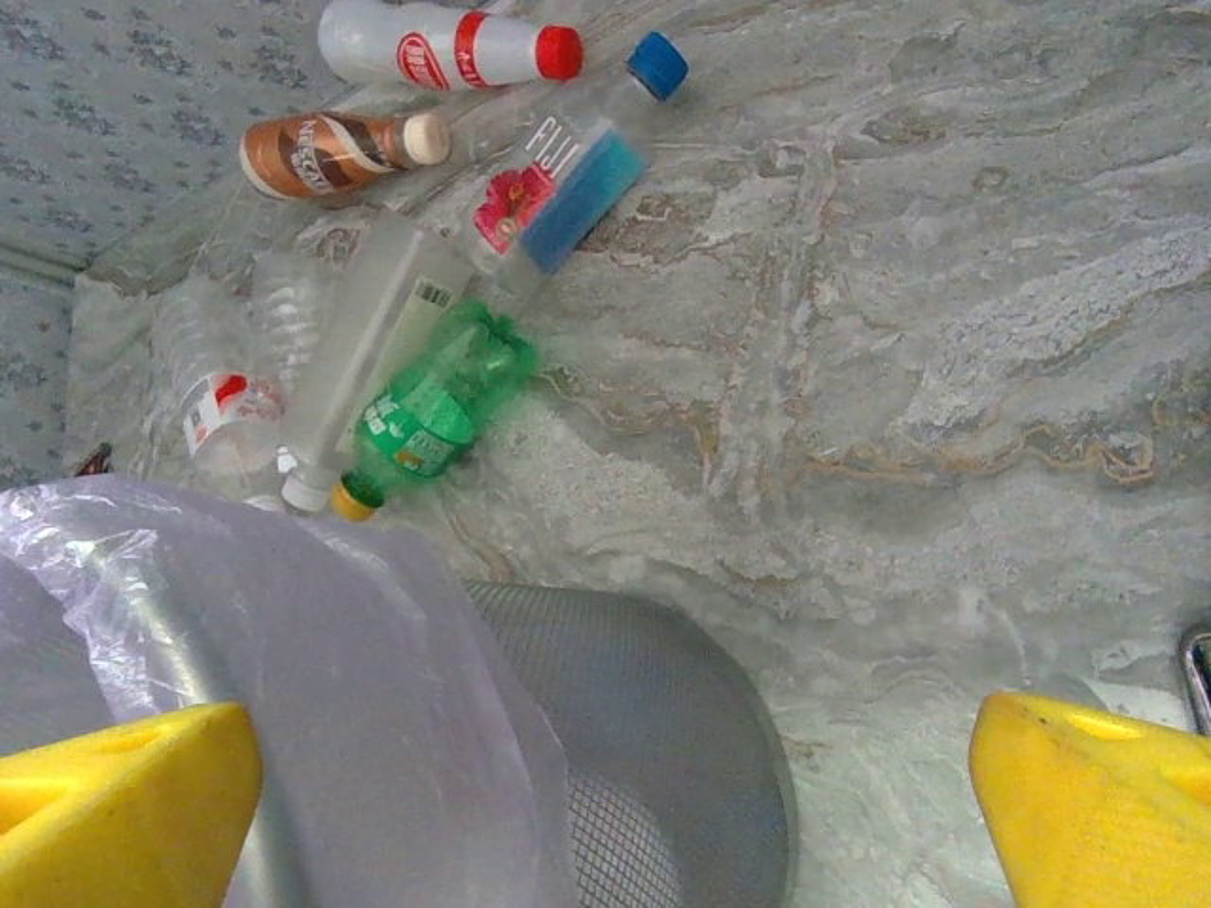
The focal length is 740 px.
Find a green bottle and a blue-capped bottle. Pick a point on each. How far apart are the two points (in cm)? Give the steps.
Green bottle: pixel (439, 401), depth ≈ 42.8 cm
Blue-capped bottle: pixel (568, 161), depth ≈ 40.2 cm
Gap in the image plane ≈ 15.0 cm
Depth gap = 42.8 - 40.2 = 2.6 cm
Total distance = √(gap in the image plane² + depth gap²) = √(15.0² + 2.6²) = 15.2 cm
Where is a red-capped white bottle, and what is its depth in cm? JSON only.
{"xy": [445, 48], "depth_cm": 47.7}
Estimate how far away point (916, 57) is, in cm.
36.3
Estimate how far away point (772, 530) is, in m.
0.365
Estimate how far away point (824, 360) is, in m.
0.365
